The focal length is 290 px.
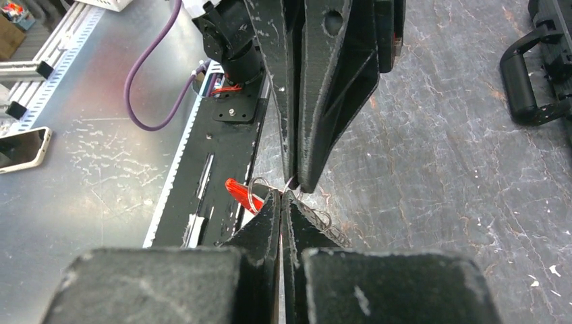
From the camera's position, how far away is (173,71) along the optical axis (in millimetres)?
556

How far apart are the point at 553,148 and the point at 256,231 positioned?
43.0cm

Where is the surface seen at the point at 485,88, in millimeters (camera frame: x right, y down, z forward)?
(285, -106, 411)

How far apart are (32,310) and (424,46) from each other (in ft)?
2.255

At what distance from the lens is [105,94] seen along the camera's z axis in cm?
56.1

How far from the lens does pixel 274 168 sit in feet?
1.371

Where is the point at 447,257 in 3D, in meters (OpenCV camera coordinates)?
(0.019, 0.011, 0.033)

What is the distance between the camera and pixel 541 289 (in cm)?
29.4

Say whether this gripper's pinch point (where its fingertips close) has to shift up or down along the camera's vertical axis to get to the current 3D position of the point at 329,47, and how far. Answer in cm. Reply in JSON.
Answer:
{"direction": "up", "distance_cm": 6.4}

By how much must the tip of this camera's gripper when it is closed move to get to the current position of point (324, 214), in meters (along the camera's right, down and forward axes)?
(0.052, 0.049, 0.223)

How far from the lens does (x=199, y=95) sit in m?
0.512

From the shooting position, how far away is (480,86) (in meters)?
0.413

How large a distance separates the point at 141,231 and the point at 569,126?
0.560 metres

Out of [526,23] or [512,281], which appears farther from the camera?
[526,23]

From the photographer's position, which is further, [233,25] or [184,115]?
[184,115]

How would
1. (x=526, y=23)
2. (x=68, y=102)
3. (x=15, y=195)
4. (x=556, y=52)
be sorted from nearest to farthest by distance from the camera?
1. (x=556, y=52)
2. (x=526, y=23)
3. (x=15, y=195)
4. (x=68, y=102)

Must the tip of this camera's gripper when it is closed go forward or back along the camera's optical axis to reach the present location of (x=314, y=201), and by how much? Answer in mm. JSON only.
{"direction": "forward", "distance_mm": 234}

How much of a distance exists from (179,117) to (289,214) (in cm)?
44.1

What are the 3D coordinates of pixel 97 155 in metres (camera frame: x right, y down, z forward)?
(-0.318, -0.013, 0.492)

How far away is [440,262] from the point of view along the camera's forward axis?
3.3 centimetres

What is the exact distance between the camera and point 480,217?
336mm

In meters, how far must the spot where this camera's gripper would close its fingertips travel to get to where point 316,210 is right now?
0.236

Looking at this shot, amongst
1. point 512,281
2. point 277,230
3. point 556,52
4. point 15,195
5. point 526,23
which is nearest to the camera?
point 277,230

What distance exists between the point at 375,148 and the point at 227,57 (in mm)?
244

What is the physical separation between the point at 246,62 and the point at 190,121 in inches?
5.33

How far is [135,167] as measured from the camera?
46.5cm
